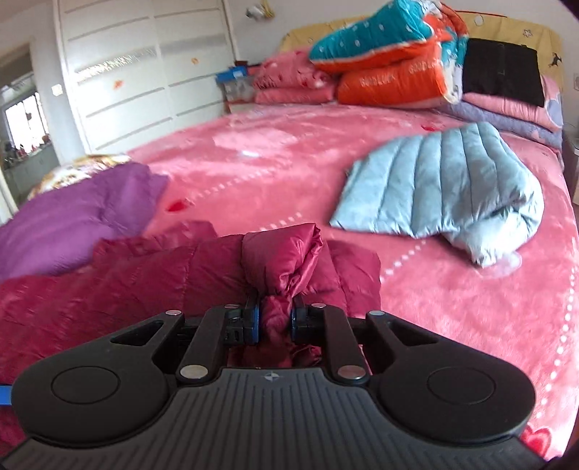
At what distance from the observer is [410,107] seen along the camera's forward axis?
76.4cm

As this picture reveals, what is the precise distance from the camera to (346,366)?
6.0 cm

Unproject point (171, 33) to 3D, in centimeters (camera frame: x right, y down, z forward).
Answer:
(-97.7, -180.3, 175.2)

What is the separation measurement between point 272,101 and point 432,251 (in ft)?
4.419

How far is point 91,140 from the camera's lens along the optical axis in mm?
1755

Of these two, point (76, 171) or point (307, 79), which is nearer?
point (76, 171)

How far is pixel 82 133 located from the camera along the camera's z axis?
5.513 feet

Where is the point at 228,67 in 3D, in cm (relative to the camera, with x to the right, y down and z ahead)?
(-51.6, -163.9, 222.5)

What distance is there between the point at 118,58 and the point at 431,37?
7.406ft

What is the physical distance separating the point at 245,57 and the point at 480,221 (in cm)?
252.5

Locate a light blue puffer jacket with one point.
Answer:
(445,181)

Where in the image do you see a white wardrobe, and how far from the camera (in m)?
(138, 72), 1.760 m

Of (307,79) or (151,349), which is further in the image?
(307,79)

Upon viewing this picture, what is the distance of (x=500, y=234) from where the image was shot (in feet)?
0.714

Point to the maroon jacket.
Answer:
(286,260)

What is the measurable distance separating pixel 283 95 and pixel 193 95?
1.330 m

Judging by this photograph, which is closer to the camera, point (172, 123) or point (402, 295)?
point (402, 295)

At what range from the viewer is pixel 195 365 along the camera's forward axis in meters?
0.060

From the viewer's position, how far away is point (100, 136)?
5.888 feet

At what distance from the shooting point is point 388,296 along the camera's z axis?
0.756 feet

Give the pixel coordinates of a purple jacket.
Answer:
(72, 213)

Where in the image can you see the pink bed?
(290,163)
